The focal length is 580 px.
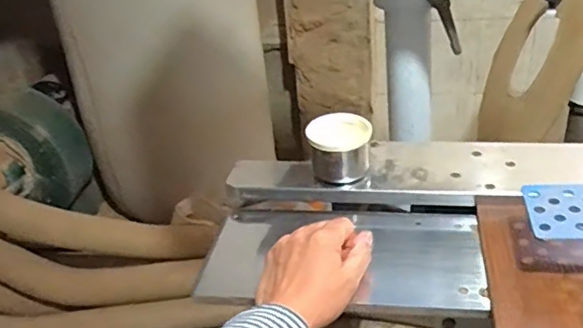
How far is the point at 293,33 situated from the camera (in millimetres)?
2018

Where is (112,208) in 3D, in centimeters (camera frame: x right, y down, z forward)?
(-67.8, 16.9, 227.7)

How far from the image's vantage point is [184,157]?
2.220m

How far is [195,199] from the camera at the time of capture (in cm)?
189.3

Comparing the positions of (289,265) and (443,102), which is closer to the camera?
(289,265)

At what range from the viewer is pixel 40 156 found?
1.864 meters

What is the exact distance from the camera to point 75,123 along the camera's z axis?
1925mm

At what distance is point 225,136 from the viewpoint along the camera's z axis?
228.8 cm

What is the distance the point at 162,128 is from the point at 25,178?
44.6 cm

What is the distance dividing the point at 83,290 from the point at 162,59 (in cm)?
73.5

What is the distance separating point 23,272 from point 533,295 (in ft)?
5.305

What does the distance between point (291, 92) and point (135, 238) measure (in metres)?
0.861

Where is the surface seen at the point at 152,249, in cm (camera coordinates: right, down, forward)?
(-40.9, 25.3, 176.5)

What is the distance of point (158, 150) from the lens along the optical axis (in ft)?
6.938

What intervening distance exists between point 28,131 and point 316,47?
3.205 feet

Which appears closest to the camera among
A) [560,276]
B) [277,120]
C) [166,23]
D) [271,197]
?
[560,276]

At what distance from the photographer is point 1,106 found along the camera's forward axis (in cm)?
183.0

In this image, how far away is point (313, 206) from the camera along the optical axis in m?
0.649

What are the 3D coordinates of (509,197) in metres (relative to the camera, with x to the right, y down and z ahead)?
(0.230, 0.036, 0.596)

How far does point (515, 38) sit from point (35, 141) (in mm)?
1480

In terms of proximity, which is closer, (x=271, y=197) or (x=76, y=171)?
(x=271, y=197)

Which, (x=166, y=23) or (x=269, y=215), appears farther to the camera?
(x=166, y=23)

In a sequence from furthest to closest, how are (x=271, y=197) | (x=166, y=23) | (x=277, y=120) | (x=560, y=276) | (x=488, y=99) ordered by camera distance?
(x=277, y=120) → (x=166, y=23) → (x=488, y=99) → (x=271, y=197) → (x=560, y=276)
